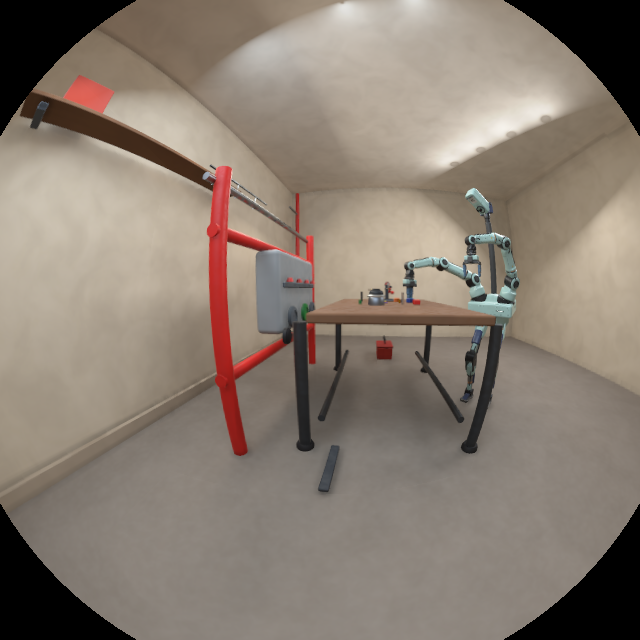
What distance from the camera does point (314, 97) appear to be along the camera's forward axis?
1.485m

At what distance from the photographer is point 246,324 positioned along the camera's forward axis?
2.771 metres

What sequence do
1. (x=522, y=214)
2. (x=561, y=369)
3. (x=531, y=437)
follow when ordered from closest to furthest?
(x=531, y=437) < (x=561, y=369) < (x=522, y=214)

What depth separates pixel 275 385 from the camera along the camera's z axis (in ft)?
6.774

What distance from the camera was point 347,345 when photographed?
3580 mm

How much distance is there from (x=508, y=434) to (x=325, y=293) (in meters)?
3.804

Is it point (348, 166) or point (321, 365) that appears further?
point (348, 166)

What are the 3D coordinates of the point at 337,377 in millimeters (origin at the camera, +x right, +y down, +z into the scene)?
(134, 439, 1656)

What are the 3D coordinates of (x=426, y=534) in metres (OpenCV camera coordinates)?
(0.415, 0.835, 0.501)

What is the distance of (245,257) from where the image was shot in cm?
267.8

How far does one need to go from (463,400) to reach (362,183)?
3976 mm

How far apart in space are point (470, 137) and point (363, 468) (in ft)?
12.080

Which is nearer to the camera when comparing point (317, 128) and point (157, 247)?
point (157, 247)

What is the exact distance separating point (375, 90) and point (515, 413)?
3.192m

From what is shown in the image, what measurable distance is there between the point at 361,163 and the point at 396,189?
1181 millimetres

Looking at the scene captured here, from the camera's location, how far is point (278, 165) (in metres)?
2.966

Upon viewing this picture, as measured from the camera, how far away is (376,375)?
226.7 cm

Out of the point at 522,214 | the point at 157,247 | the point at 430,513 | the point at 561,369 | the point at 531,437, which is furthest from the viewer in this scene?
the point at 522,214

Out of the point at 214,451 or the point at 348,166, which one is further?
the point at 348,166

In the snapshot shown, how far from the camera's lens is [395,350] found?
318.3cm

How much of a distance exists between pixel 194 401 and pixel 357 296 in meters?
3.370

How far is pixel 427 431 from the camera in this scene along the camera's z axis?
1.216 meters

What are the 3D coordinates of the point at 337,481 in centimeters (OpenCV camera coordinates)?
(8.5, 78.8, 88.4)
